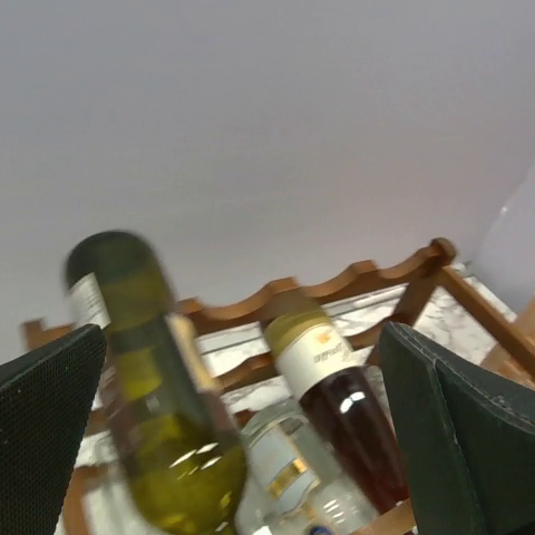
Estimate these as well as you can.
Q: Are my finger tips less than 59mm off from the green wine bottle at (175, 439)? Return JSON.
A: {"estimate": false}
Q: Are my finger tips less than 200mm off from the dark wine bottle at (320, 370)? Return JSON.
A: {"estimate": false}
